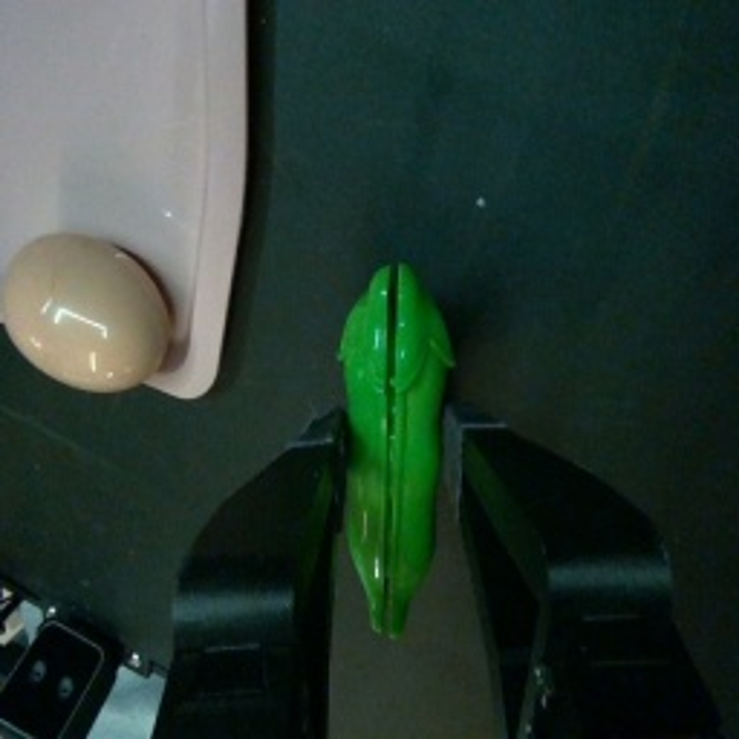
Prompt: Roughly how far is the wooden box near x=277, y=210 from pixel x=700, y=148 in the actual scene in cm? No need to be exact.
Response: I can't spot any wooden box.

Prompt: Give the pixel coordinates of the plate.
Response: x=116, y=174

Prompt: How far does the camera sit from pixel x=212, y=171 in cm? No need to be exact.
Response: 15 centimeters

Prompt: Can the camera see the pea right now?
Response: yes

